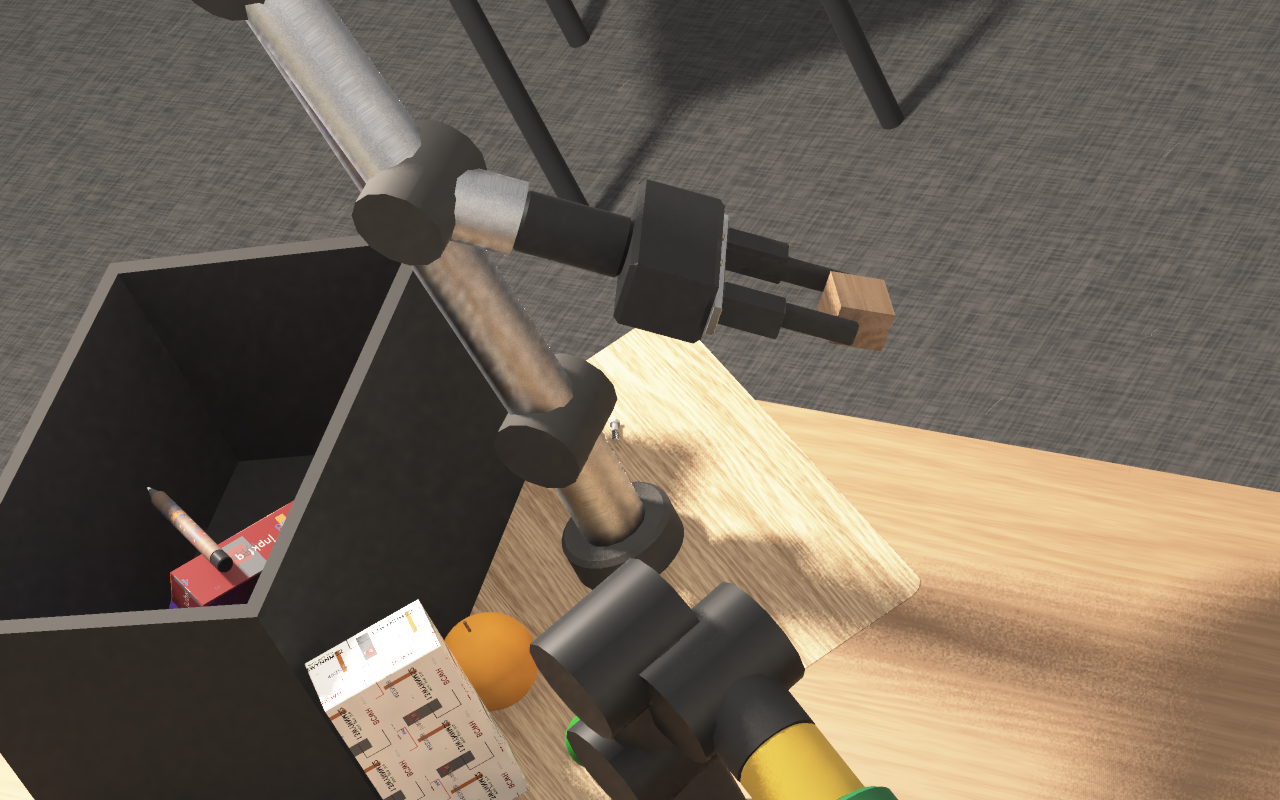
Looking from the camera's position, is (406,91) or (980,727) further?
(406,91)

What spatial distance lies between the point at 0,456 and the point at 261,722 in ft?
7.097

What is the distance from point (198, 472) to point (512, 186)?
0.674 metres

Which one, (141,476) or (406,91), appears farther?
(406,91)

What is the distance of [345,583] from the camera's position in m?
3.245

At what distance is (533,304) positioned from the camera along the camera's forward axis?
16.807 feet

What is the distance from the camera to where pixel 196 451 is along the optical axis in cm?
359.9

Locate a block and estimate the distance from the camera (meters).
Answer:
(860, 307), 3.034 meters

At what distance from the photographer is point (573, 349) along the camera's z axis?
5.032m

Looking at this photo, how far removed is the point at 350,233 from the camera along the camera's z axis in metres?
5.373

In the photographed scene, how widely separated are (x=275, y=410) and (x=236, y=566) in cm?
20.9

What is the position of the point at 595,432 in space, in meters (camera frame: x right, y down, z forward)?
(-0.033, 0.024, 3.274)

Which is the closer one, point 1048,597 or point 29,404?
point 1048,597

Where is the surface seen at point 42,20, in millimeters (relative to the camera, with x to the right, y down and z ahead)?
(-811, -515, 6027)

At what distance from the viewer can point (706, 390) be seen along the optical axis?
3.479 meters

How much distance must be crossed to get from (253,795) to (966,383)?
5.186ft

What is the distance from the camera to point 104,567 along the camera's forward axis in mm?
3473

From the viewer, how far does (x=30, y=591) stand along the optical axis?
3.385 metres
